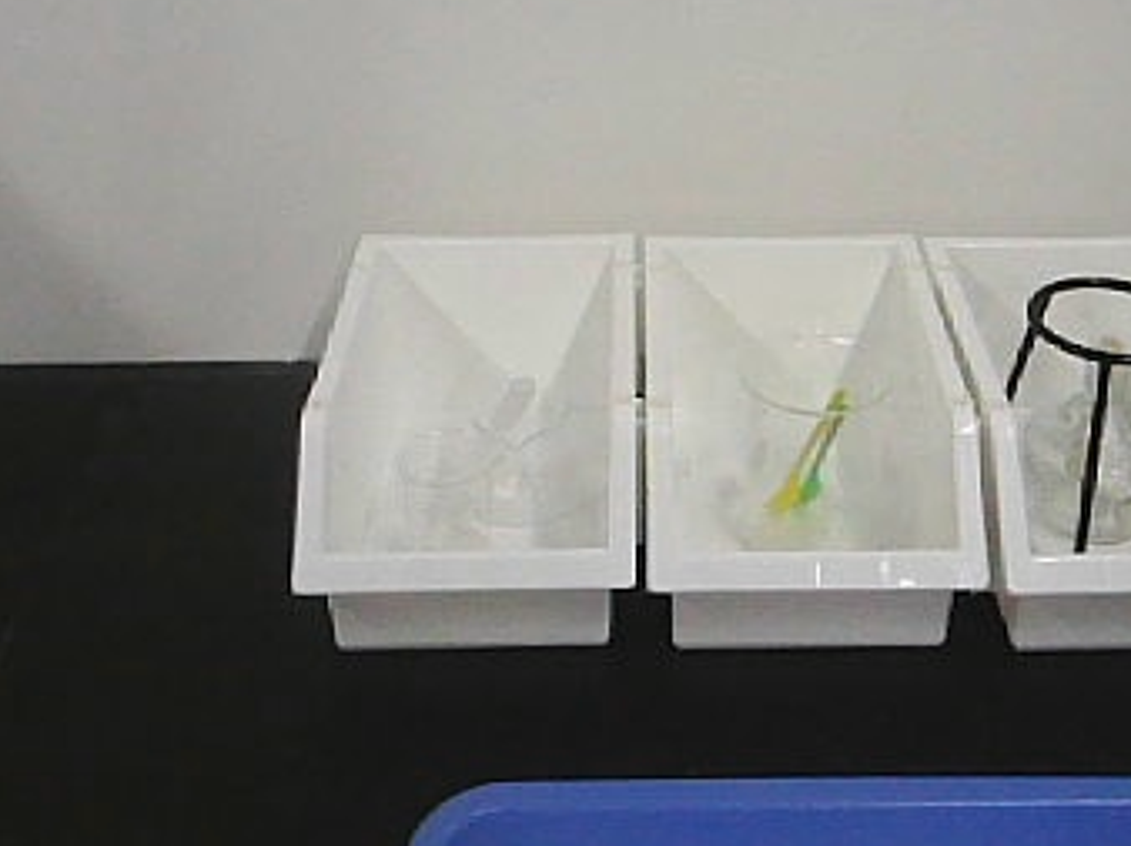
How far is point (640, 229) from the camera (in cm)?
99.0
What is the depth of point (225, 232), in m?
0.982
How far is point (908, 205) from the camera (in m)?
0.985
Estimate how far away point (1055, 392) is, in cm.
94.8
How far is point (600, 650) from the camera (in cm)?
78.2
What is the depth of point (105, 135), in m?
0.960
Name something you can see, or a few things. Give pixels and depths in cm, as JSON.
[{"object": "glassware in left bin", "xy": [483, 486], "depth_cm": 88.0}, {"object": "yellow green dropper", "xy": [801, 489], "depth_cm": 86.0}, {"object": "glass beaker in middle bin", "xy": [801, 412], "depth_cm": 94.1}, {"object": "black wire tripod stand", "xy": [1038, 336], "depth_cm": 92.7}]
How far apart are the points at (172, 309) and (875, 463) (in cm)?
43.9
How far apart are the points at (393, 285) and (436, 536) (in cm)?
14.8
